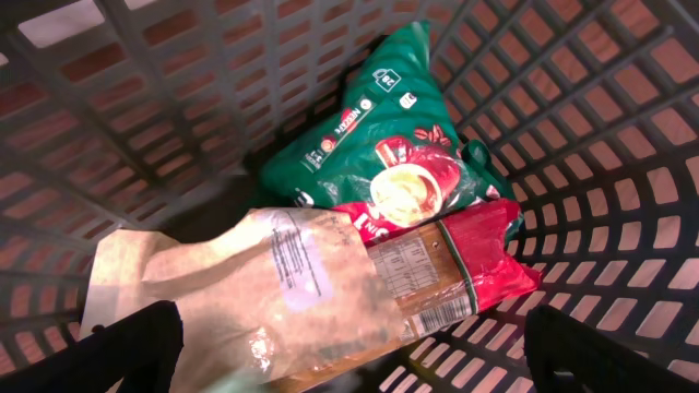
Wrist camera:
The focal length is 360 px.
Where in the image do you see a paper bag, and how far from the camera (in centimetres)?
(x=251, y=295), 23.2 cm
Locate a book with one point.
I'd need a view that shows the book, and this one doesn't.
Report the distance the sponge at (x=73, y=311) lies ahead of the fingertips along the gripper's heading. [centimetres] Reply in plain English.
This photo doesn't show any sponge.
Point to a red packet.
(x=459, y=262)
